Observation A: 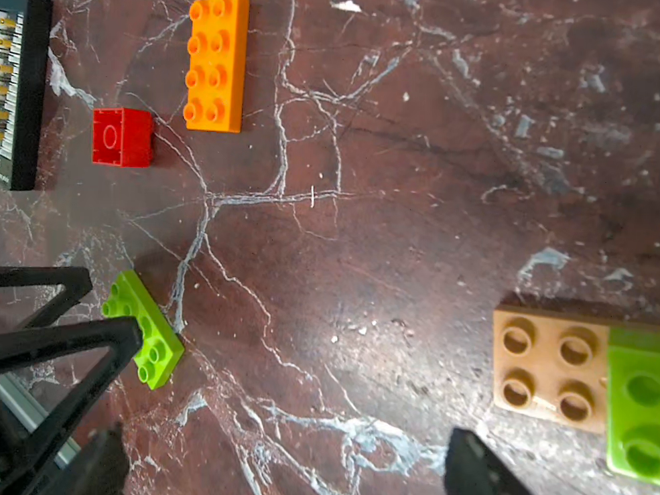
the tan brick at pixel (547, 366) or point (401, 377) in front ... tan brick at pixel (547, 366)
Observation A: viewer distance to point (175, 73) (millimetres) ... 248
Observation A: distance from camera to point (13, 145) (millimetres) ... 323
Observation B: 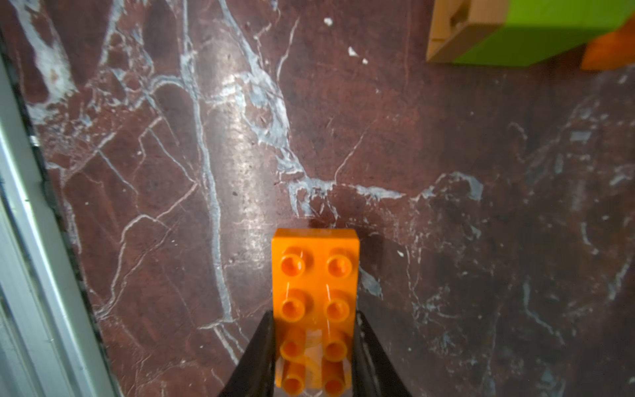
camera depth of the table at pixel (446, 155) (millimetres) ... 125
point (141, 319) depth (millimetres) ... 159
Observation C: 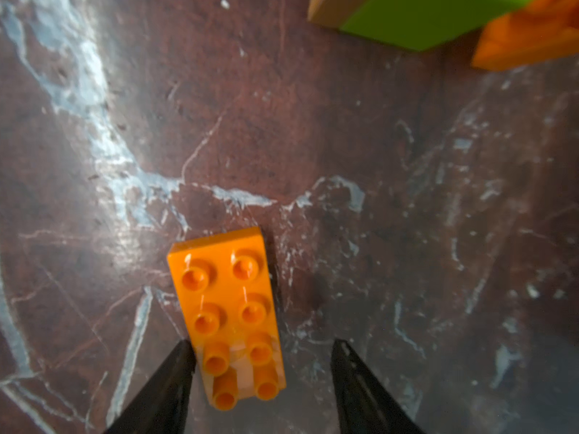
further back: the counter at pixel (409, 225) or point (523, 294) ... point (523, 294)
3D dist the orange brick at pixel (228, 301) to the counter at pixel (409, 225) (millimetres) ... 75
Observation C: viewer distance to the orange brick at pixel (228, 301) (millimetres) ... 82
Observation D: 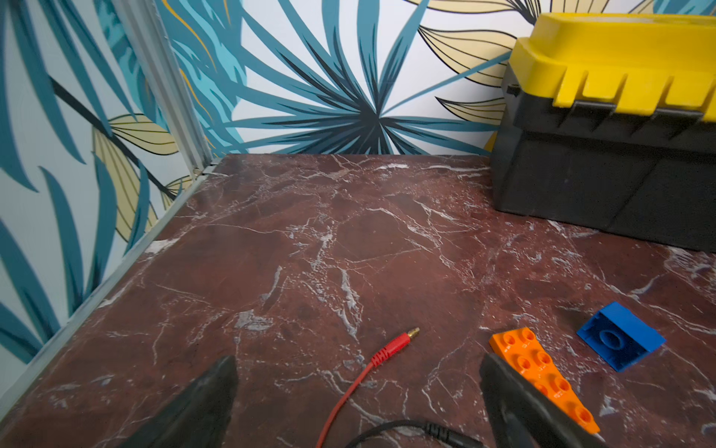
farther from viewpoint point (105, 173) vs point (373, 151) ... point (373, 151)
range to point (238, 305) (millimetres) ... 224
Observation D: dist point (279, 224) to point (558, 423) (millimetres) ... 283
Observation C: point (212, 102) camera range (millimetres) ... 74
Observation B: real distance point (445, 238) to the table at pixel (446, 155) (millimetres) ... 45
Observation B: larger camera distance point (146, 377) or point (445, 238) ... point (146, 377)
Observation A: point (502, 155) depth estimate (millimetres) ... 167
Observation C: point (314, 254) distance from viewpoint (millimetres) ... 97
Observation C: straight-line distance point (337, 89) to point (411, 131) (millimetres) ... 31
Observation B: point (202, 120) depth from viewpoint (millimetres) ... 136
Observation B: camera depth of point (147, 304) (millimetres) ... 157
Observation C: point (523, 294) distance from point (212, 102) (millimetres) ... 157
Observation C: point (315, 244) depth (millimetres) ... 96
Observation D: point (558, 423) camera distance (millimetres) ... 62
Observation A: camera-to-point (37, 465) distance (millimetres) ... 178
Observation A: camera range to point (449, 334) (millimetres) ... 185
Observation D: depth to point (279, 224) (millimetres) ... 302
